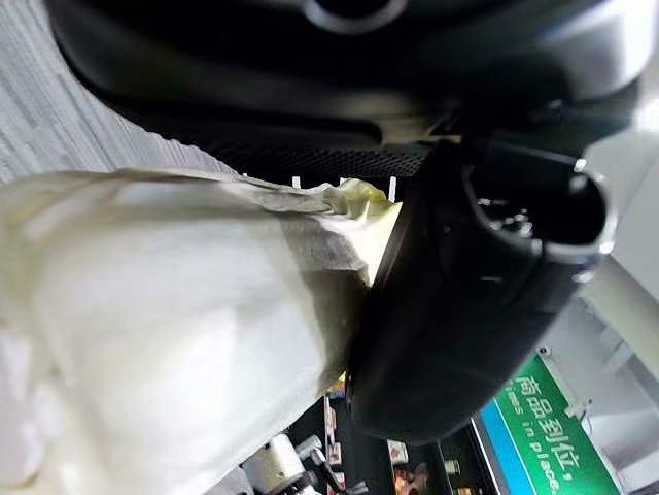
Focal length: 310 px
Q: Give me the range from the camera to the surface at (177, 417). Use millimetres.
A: 62 mm
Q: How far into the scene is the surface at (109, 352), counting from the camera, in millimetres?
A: 59 mm
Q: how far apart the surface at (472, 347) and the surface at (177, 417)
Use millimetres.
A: 61 mm
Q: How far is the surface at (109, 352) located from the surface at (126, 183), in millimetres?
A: 39 mm
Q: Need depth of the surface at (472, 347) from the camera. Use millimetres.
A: 67 mm
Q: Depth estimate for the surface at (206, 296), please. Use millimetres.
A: 66 mm
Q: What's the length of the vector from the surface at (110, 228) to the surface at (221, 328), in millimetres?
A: 31 mm
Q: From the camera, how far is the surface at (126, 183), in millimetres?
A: 73 mm
